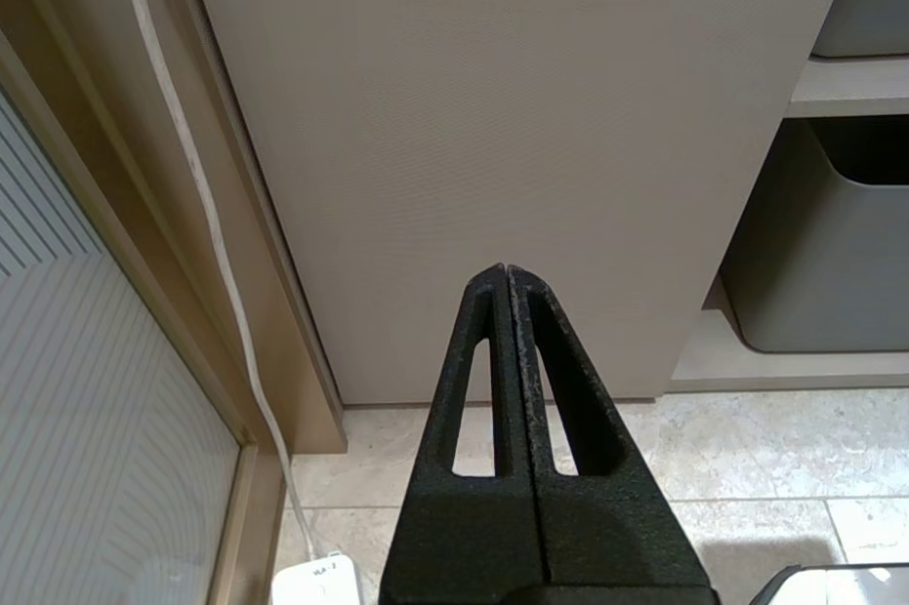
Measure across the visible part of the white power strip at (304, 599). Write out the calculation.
Real size ≈ 9.5 cm
Edge pixels: (271, 602), (359, 595)
Apparent size = √((359 - 271)² + (602 - 595)²) = 88 px
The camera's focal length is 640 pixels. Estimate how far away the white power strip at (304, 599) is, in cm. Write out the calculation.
Distance = focal length × real size / apparent size = 640 × 9.5 / 88 = 69.1 cm
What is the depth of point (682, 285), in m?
0.635
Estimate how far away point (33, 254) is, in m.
0.374
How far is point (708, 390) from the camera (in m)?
0.835
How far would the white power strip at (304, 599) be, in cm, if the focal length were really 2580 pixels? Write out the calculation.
Distance = focal length × real size / apparent size = 2580 × 9.5 / 88 = 278.5 cm
